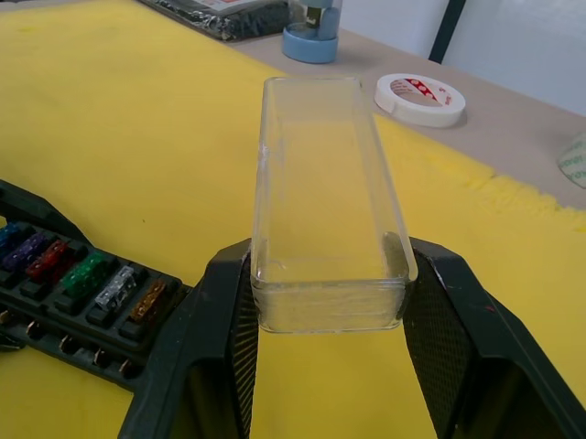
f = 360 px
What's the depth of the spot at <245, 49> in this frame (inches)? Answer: 20.0
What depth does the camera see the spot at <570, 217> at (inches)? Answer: 10.6
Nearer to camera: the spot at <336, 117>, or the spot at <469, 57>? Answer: spot at <336, 117>
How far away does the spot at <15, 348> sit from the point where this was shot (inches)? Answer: 6.2
